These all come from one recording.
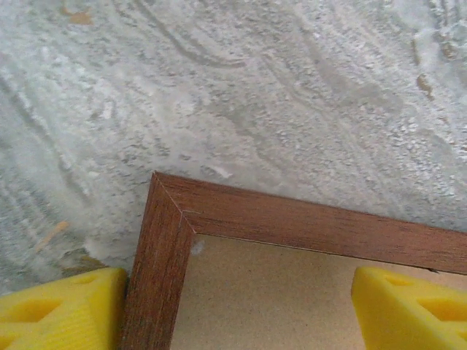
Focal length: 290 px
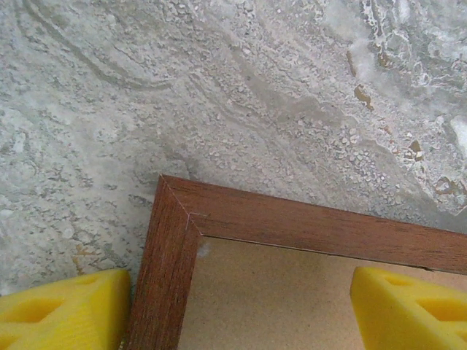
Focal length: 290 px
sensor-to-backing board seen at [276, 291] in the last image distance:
10.0 centimeters.
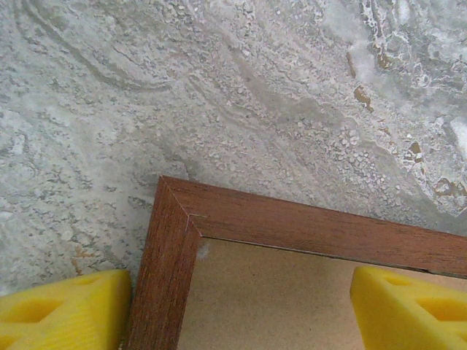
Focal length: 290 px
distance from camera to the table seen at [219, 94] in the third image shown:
10.2 centimeters.
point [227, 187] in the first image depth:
8.9 centimeters.
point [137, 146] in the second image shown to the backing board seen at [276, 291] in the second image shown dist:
6.9 centimeters.
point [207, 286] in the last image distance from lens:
8.8 centimeters.
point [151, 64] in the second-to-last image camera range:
9.6 centimeters.
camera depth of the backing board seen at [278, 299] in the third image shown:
9.6 centimeters.
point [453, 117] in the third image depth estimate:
13.1 centimeters.
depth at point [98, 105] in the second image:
9.1 centimeters.
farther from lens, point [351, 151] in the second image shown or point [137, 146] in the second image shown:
Point [351, 151] in the second image shown.
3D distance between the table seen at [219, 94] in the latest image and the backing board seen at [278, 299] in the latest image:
7.3 centimeters.
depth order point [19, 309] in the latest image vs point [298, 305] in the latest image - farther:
Point [298, 305] in the latest image.
